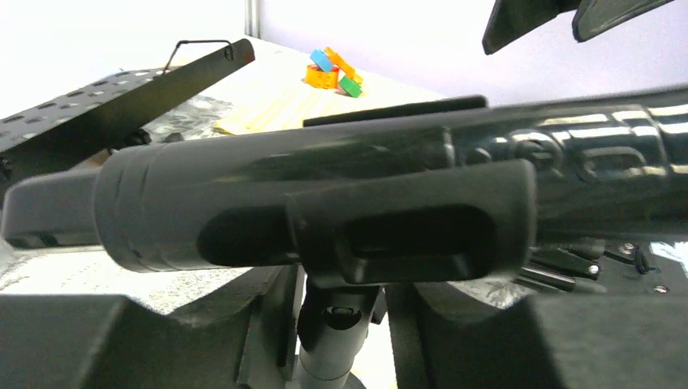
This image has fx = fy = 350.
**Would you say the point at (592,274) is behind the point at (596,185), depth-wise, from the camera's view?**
Yes

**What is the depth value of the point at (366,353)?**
That's 10.9 inches.

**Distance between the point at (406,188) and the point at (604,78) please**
About 31.2 inches apart.

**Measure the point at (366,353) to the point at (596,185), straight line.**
~10.0 inches

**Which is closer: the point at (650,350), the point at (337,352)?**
Closer: the point at (650,350)

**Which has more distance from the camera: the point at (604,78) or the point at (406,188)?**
The point at (604,78) is the more distant one.

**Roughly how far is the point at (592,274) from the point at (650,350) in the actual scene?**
Somewhere around 13.5 inches.

